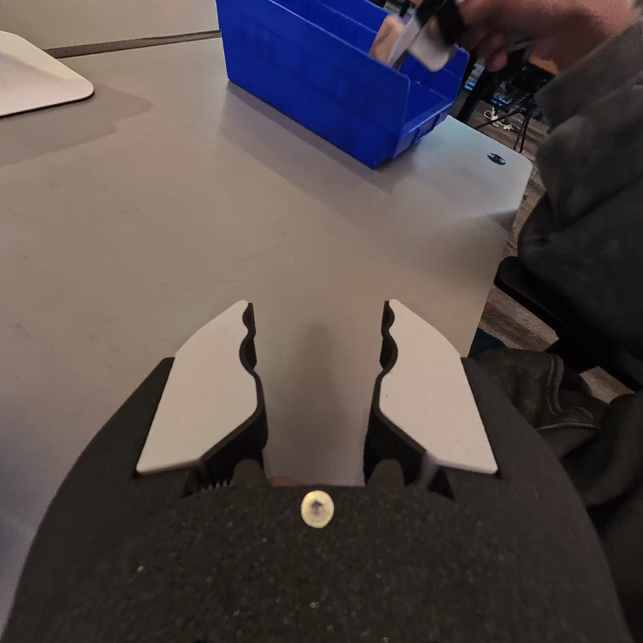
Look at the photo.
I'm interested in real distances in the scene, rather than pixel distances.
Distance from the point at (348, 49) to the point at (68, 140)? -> About 0.295 m, straight-line.
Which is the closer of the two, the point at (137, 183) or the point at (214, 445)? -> That's the point at (214, 445).
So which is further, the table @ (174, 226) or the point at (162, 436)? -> It's the table @ (174, 226).
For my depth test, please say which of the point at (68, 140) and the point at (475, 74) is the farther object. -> I think the point at (475, 74).
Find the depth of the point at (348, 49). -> Its depth is about 0.280 m.
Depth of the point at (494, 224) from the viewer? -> About 0.362 m from the camera.
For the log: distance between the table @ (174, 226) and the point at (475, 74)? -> Somewhere around 4.153 m.
